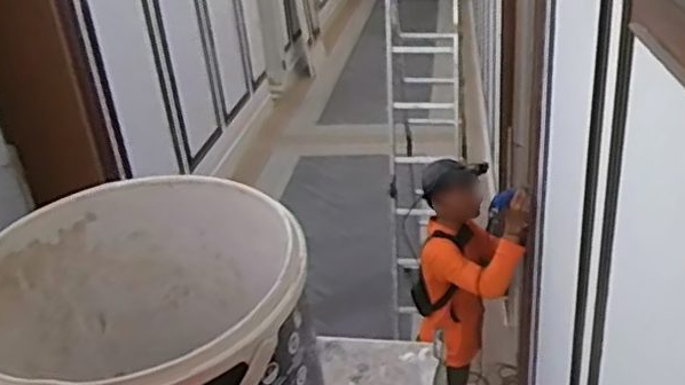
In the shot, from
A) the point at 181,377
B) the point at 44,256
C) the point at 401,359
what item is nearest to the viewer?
the point at 181,377

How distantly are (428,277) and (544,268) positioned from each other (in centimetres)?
44.8

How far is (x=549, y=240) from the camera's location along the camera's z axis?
8.629 ft

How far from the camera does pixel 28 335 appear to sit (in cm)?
46.9

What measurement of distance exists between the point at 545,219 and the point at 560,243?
0.344ft

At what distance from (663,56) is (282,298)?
84.8 centimetres

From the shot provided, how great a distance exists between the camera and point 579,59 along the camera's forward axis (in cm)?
225.8

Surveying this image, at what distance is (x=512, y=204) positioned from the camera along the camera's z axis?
2639mm

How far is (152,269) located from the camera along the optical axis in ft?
1.69

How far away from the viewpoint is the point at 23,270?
46.5 cm

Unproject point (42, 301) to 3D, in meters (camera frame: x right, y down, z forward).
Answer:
(-0.180, 0.068, 0.474)

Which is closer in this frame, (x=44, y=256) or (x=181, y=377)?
(x=181, y=377)

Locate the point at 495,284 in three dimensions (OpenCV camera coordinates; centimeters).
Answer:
(58.1, 34.8, 268.5)

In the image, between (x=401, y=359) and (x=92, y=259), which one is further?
(x=401, y=359)

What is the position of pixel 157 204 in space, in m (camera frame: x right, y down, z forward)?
(-0.116, 0.009, 0.492)

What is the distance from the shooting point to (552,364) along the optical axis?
266.6 cm

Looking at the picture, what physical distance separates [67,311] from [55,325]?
0.037 feet

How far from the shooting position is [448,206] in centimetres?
295.7

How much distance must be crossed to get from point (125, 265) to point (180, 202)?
0.197 ft

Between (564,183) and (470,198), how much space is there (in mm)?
512

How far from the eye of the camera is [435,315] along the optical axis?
2.83 m

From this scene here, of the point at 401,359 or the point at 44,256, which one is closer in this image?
the point at 44,256

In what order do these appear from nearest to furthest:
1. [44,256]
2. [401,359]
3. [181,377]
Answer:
[181,377] → [44,256] → [401,359]
